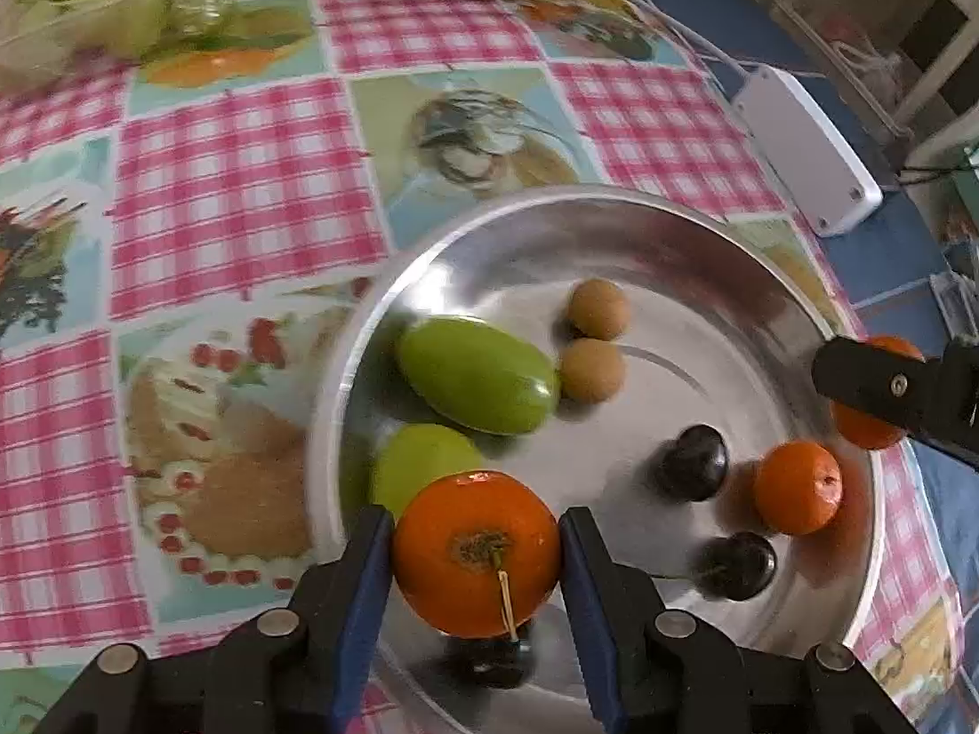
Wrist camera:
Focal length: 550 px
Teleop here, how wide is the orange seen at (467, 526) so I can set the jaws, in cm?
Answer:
3 cm
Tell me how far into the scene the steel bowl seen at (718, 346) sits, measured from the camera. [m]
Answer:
0.23 m
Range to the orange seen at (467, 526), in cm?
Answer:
10 cm
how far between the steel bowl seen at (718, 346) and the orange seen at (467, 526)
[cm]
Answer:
17 cm
